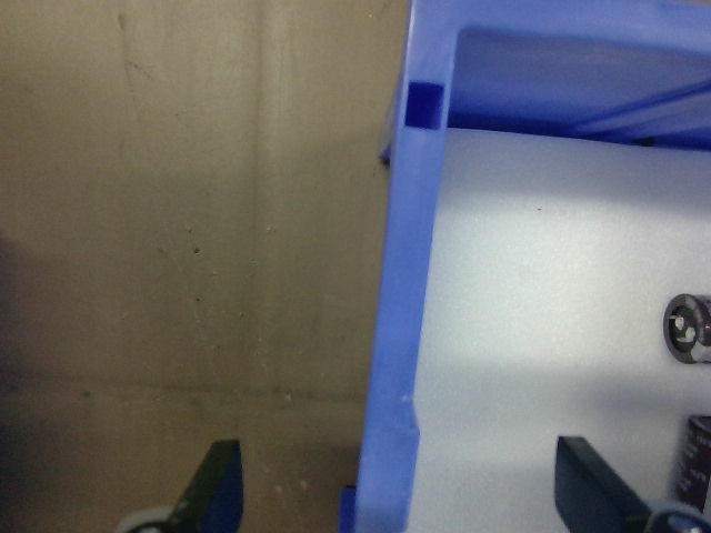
| point x=42, y=500 z distance from camera (cm) | 28 |
| point x=548, y=180 distance from lens (cm) | 23 |
| depth of point x=482, y=335 (cm) | 24 |
| lens-to-point x=10, y=46 distance (cm) | 25 |
| lens-to-point x=82, y=429 distance (cm) | 28 |
